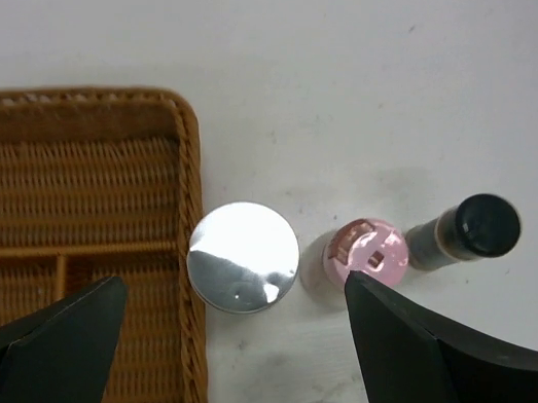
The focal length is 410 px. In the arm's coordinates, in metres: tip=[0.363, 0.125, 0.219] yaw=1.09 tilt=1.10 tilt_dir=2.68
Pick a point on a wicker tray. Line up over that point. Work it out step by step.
Wicker tray: at (52, 190)
Going straight down, the gripper lands at: (241, 293)
Offset right in the image ≈ -0.174 m
Offset up in the image ≈ 0.102 m
Image right, in the arm's axes = (cos(yaw), sin(yaw)) = (cos(1.09), sin(1.09)) = (0.462, 0.887)
Image up, in the arm's axes = (-sin(yaw), cos(yaw)) = (-0.887, 0.462)
Move = offset right · image right + offset up · image up = -0.174 · (0.462, 0.887) + 0.102 · (-0.887, 0.462) = (-0.171, -0.107) m
Goal = tip + move = (0.363, 0.125) + (-0.171, -0.107) = (0.192, 0.018) m
Length of the move = √((-0.171)² + (-0.107)²) = 0.202 m
Already lined up (within 0.02 m)? 0.202 ≥ 0.02, so no
